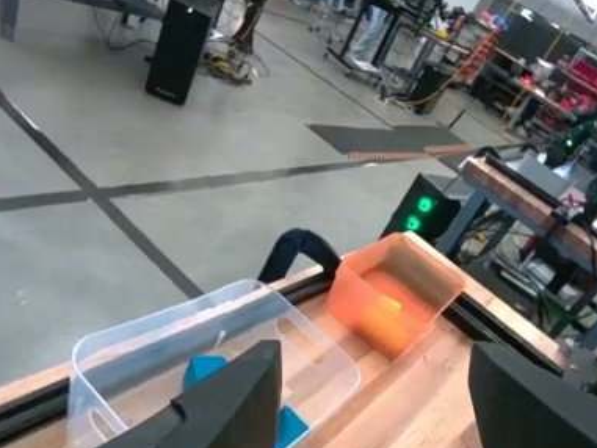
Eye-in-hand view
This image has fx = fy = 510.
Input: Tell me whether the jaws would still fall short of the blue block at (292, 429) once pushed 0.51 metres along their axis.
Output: No.
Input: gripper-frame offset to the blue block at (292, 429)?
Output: Go 0.049 metres to the left, 0.201 metres down and 0.250 metres forward.
